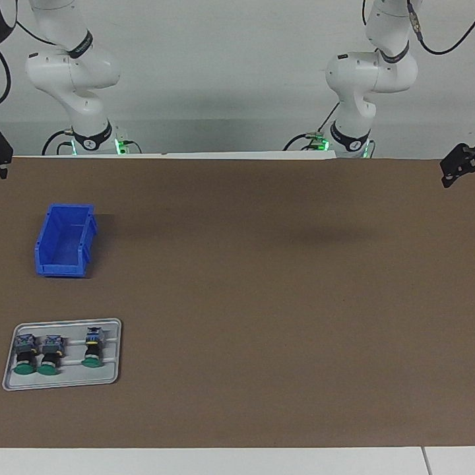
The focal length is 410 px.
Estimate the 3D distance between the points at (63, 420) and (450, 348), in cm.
83.9
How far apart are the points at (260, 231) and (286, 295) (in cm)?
19.5
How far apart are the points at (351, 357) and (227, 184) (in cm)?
57.7
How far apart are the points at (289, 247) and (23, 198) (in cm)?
75.1
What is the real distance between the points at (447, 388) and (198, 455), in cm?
53.6
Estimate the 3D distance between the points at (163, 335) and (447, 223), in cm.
82.1
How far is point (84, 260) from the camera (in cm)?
97.6
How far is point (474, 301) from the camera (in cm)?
97.9
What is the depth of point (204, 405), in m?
0.827
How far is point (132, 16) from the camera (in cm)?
149.3
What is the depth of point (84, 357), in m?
0.862
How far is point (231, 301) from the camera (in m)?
0.966
